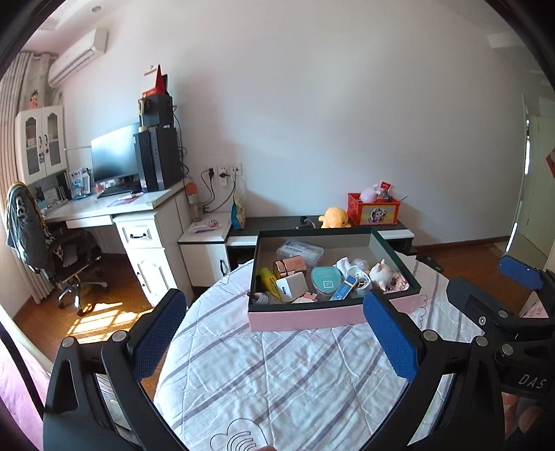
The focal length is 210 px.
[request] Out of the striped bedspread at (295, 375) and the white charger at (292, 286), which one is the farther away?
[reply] white charger
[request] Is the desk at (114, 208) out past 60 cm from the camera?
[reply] yes
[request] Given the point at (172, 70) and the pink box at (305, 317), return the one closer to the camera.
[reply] pink box at (305, 317)
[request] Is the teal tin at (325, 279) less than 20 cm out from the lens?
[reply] no
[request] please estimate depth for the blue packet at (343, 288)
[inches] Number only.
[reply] 12.5
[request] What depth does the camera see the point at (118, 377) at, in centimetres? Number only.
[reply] 4.2
